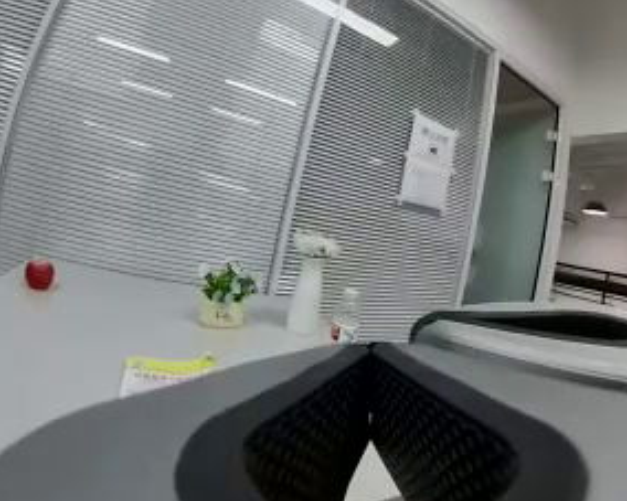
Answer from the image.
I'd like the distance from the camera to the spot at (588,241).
447.3 centimetres

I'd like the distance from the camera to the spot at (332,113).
142.7 centimetres

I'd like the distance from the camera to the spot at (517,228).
221.4 centimetres

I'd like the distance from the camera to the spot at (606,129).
189.9 centimetres

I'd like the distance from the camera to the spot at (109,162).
114.1 centimetres

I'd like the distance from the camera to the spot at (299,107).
136.6 centimetres

